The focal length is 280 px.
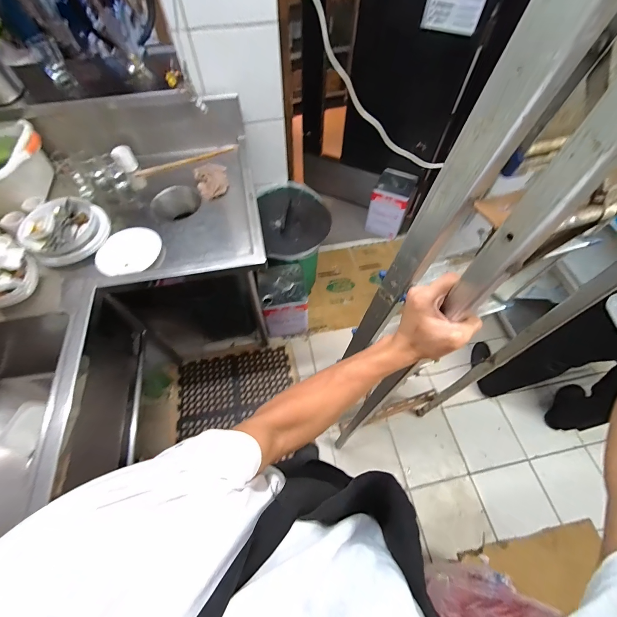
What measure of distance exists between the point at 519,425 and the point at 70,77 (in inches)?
99.37

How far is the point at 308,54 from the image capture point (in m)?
1.621

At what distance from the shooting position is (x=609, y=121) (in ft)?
0.533

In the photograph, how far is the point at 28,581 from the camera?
159 mm

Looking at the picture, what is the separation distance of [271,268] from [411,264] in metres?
1.138

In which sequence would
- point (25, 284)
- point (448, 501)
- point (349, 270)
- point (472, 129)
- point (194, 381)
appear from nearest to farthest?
1. point (472, 129)
2. point (25, 284)
3. point (448, 501)
4. point (194, 381)
5. point (349, 270)

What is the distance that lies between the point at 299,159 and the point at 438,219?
2.059 m

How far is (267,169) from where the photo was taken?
1.437 metres

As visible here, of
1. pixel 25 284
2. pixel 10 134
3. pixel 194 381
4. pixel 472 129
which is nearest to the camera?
pixel 472 129

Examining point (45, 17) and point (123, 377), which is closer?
point (123, 377)

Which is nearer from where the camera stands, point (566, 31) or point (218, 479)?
point (566, 31)

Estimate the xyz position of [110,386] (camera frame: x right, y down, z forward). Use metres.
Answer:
(-0.722, 0.286, 1.021)

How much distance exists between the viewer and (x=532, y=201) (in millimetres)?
215

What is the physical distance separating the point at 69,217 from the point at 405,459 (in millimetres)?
1682

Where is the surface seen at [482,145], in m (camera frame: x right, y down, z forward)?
(0.150, -0.140, 0.241)

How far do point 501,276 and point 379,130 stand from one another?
103.2 cm

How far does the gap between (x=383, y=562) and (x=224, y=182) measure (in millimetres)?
1133

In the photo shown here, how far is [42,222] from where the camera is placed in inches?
34.53

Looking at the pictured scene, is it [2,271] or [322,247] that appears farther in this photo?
[322,247]

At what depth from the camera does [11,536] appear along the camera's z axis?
162 millimetres

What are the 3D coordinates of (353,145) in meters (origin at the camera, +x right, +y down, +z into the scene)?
(0.307, -1.120, 1.920)

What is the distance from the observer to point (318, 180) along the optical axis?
219.1cm

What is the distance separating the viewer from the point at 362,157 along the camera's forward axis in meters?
1.947
